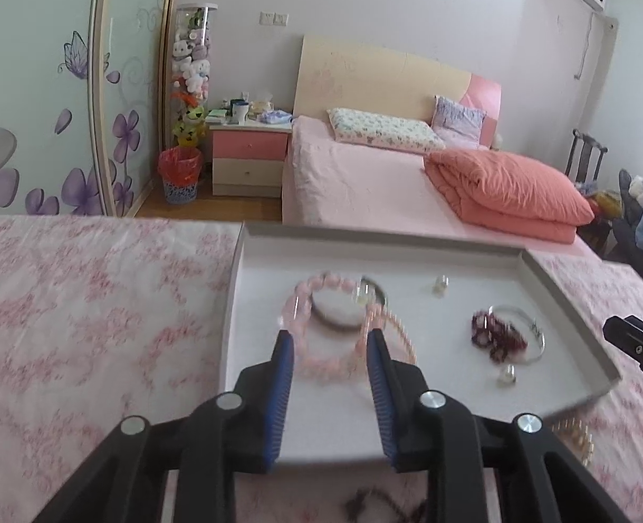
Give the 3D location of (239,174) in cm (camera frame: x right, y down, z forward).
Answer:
(-49.2, -51.8, 185.8)

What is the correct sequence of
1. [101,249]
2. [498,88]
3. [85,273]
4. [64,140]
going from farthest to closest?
[498,88]
[64,140]
[101,249]
[85,273]

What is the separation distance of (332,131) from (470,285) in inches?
65.04

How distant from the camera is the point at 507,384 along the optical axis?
0.719ft

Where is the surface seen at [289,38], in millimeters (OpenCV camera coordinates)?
(-214, -1408, 1698)

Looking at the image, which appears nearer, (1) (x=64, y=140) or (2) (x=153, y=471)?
(2) (x=153, y=471)

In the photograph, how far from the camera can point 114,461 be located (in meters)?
0.050

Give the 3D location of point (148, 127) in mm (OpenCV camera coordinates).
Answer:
(-1076, -822, 1681)

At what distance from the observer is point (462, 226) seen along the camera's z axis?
44.98 inches

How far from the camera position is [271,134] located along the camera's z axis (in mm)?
1734

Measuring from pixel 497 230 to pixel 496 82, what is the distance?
1.617m

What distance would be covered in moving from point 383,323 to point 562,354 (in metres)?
0.200

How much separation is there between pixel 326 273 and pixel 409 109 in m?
2.079

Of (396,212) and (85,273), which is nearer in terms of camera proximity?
(85,273)

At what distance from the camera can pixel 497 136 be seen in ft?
7.034

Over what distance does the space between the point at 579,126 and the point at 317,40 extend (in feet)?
8.383

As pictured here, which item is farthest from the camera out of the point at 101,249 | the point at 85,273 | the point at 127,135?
the point at 127,135

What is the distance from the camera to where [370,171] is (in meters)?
1.389

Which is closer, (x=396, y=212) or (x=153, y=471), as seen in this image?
(x=153, y=471)

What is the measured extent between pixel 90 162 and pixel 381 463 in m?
1.518

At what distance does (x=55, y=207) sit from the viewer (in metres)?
0.891

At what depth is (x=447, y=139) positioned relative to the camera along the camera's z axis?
1.906m

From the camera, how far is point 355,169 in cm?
138.8
